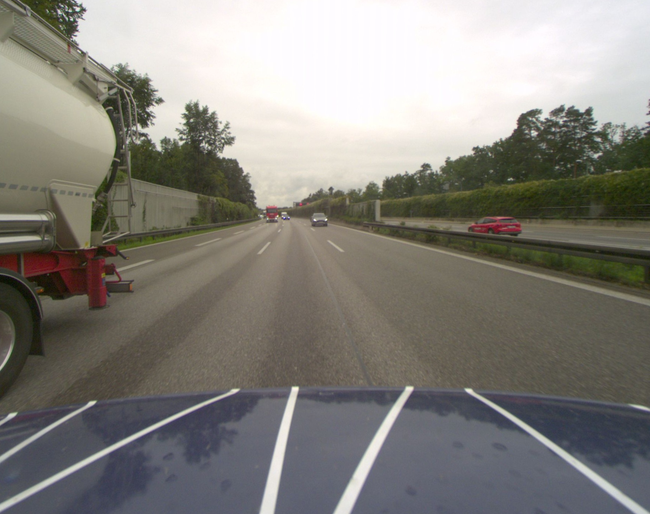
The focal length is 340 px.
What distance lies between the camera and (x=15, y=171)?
9.29 feet

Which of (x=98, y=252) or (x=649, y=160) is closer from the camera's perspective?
(x=98, y=252)

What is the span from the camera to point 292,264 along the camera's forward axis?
11386 mm

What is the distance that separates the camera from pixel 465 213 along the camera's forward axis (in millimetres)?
55126

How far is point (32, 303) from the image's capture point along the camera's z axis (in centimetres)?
311

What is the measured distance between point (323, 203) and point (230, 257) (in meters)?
60.6

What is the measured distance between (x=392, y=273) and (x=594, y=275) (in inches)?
167

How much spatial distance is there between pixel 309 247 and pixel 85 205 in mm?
13275

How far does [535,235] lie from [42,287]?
23884mm

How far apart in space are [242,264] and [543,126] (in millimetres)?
81304

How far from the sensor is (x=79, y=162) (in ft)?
12.1

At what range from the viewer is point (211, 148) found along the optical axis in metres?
66.9

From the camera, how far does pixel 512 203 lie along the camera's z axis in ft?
144

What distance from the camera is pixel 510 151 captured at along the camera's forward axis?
7466 centimetres

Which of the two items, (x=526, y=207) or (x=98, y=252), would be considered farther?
(x=526, y=207)

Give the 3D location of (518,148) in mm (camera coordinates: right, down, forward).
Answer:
(39229, -22592, 71171)

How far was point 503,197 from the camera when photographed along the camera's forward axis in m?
45.7

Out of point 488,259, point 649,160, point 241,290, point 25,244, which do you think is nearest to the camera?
point 25,244

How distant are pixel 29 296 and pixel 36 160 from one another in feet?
4.39

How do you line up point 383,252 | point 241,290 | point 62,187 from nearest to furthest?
point 62,187, point 241,290, point 383,252

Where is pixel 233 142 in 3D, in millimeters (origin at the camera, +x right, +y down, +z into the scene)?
(-19615, -24088, 67248)

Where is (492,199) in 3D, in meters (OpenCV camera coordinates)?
(22.57, -8.07, 47.85)

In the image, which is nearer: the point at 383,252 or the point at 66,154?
the point at 66,154
